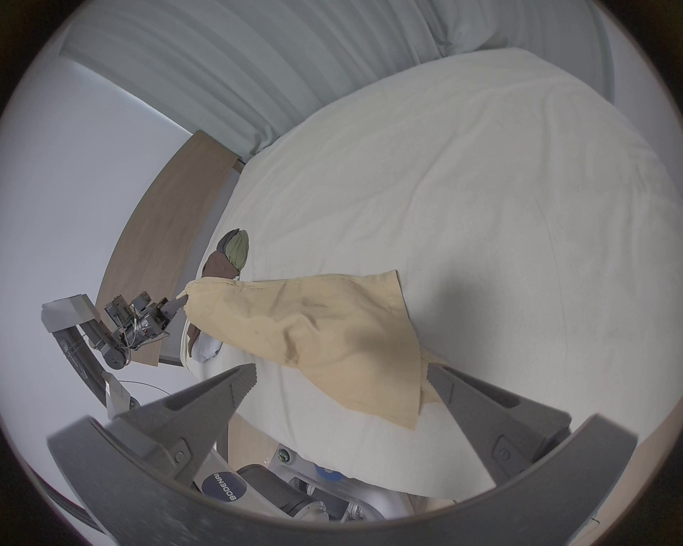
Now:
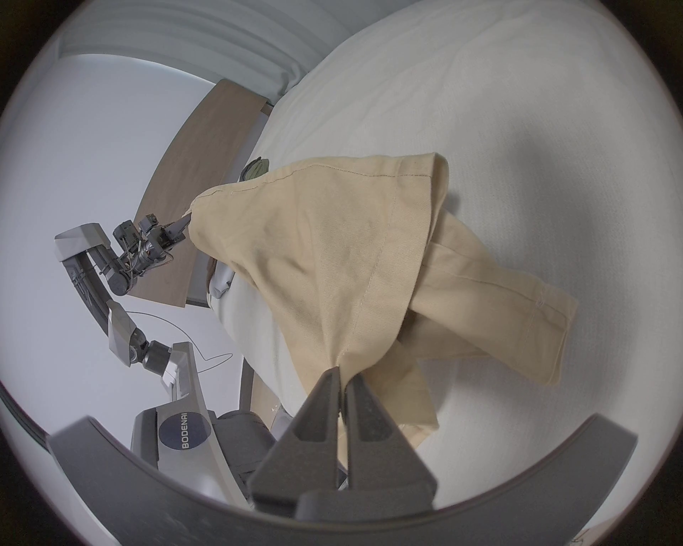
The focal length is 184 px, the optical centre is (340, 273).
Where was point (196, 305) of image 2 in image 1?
[169, 364]
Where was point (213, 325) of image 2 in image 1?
[187, 383]
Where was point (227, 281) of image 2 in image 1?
[216, 350]
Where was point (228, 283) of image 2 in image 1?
[216, 352]
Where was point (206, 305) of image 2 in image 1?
[179, 364]
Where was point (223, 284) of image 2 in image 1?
[211, 353]
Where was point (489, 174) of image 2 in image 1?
[422, 312]
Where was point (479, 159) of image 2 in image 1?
[418, 301]
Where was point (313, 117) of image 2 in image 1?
[293, 208]
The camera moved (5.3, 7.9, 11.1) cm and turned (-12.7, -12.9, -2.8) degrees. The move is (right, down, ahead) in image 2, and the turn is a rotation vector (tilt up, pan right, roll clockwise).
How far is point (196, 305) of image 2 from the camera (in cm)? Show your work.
Match in image 1: (169, 364)
Lens distortion: too large to triangulate
Depth by eye: about 83.1 cm
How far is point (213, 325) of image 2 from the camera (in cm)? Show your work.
Match in image 1: (187, 383)
Lens distortion: too large to triangulate
Depth by eye: about 90.4 cm
